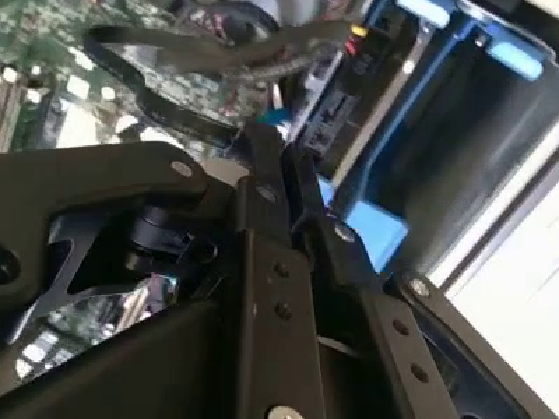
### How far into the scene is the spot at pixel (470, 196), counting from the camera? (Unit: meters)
0.216

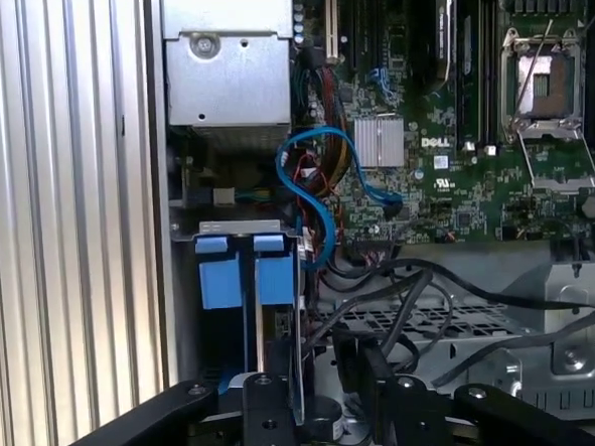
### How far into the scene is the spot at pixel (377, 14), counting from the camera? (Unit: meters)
0.352

